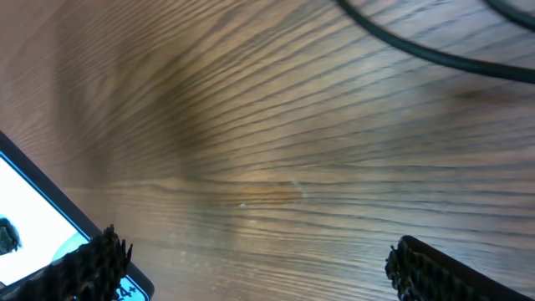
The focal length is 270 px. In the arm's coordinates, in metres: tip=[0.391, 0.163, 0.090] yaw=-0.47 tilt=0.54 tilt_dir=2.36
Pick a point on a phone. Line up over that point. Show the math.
Phone: pixel (54, 228)
Spot straight below the gripper: (340, 167)
Error right in the image ≈ -0.106 m
Error up in the image ≈ -0.014 m
Image right, in the arm's axes = (cos(yaw), sin(yaw)) = (cos(-0.47), sin(-0.47)) = (0.892, -0.453)
Image up, in the arm's axes = (-sin(yaw), cos(yaw)) = (0.453, 0.892)
Move = error right * image right + error up * image up = -0.106 * (0.892, -0.453) + (-0.014) * (0.453, 0.892) = (-0.101, 0.036) m
Goal = tip + move = (0.391, 0.163) + (-0.101, 0.036) = (0.290, 0.199) m
Distance to move = sqrt((-0.101)^2 + 0.036^2) = 0.107 m
Already lined up (within 0.02 m)? 0.107 >= 0.02, so no
